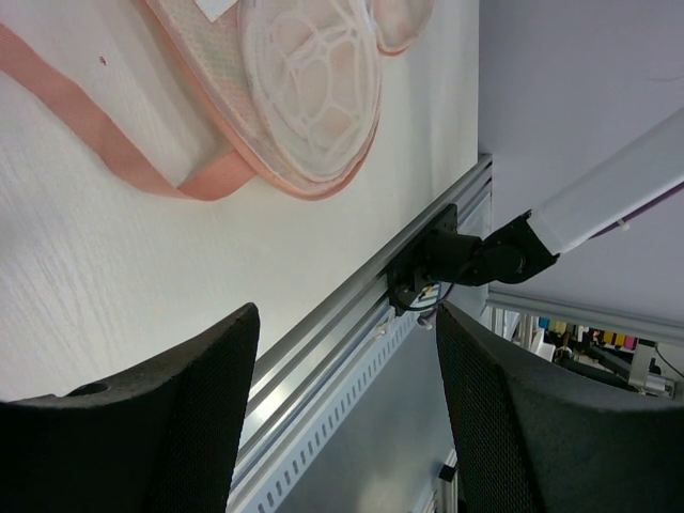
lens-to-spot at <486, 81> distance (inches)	27
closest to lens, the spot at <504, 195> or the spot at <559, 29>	spot at <559, 29>
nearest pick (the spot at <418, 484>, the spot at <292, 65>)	spot at <292, 65>
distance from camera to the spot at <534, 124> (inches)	27
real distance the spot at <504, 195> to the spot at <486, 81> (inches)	8
